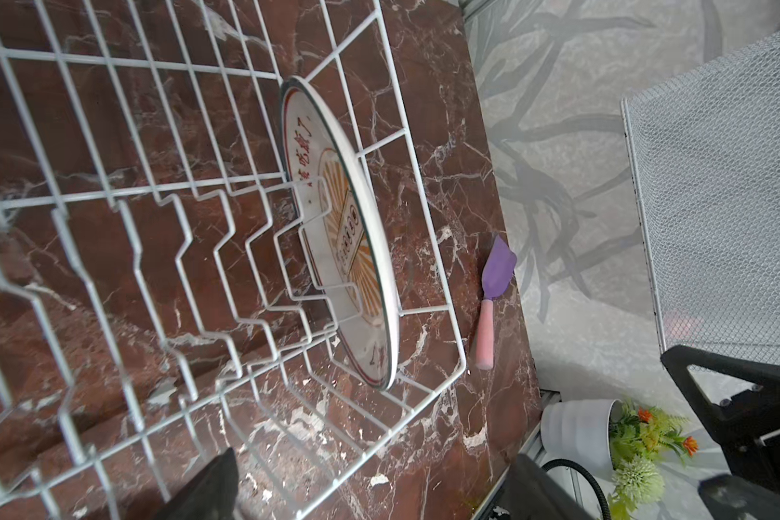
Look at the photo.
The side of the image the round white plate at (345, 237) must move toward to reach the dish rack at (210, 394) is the left.
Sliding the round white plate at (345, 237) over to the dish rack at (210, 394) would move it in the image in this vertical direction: down.
